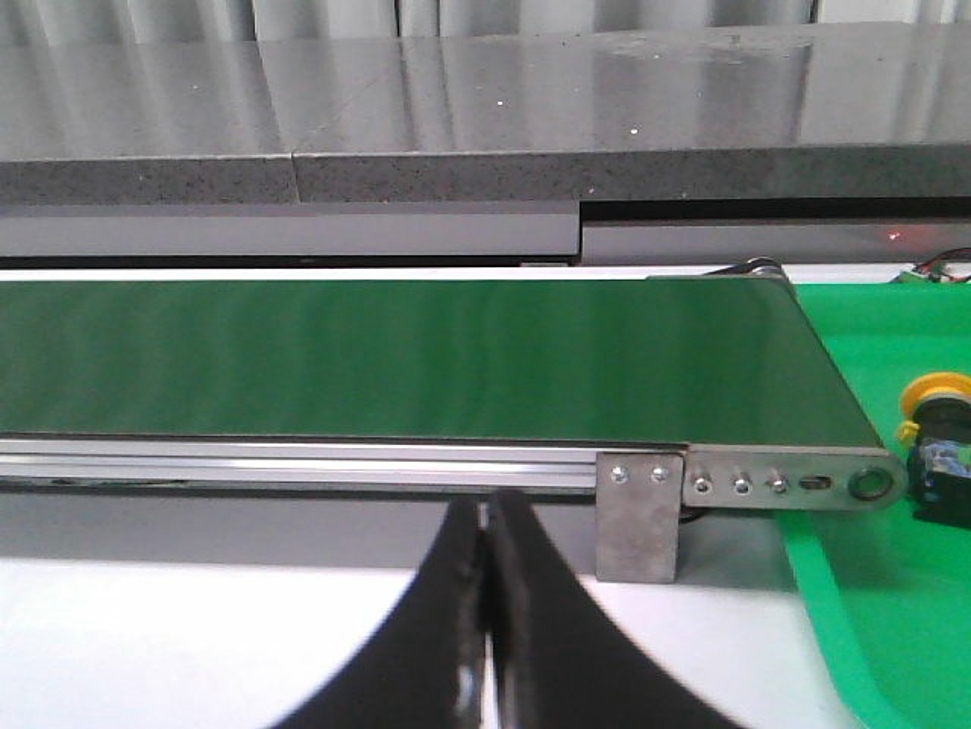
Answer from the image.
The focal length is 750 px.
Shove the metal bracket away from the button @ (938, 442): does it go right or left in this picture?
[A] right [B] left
B
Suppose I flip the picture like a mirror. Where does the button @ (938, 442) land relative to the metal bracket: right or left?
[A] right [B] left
B
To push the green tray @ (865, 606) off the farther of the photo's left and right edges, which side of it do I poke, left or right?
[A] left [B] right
B
